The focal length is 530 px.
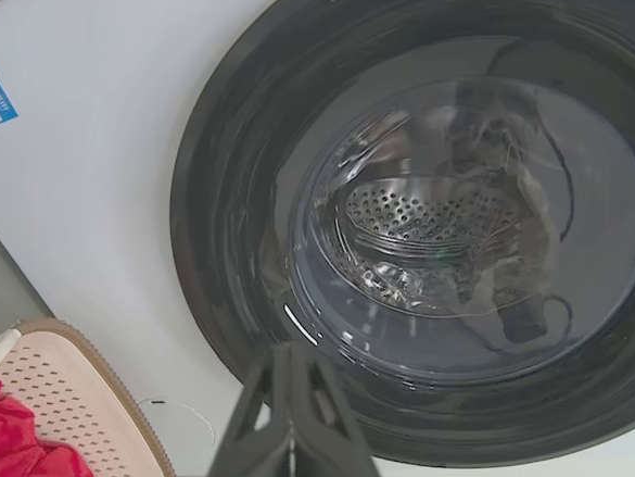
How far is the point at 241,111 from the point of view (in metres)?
0.47

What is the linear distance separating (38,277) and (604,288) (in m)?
0.62

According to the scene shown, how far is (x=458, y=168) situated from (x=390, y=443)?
318 millimetres

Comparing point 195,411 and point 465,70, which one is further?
point 195,411

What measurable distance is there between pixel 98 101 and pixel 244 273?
213 mm

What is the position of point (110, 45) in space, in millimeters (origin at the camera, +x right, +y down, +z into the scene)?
(-185, -171, 492)

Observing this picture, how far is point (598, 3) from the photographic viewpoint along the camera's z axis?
1.326ft

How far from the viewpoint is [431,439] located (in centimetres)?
59.4

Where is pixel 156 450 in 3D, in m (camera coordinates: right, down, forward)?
(-0.174, 0.227, 0.543)

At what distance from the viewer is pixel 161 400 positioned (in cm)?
68.4

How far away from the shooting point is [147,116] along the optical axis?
1.688ft

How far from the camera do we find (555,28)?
426 mm

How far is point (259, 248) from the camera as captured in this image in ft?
1.75

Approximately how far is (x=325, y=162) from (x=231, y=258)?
0.13m

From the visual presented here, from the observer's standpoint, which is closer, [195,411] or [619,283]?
[619,283]

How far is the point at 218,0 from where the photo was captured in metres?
0.46

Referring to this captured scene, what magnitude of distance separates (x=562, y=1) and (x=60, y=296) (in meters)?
0.59

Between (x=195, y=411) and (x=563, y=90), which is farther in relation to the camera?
(x=195, y=411)

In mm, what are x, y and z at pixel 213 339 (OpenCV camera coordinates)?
(-110, 106, 549)

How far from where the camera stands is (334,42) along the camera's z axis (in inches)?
16.95

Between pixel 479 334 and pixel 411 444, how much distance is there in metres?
0.15
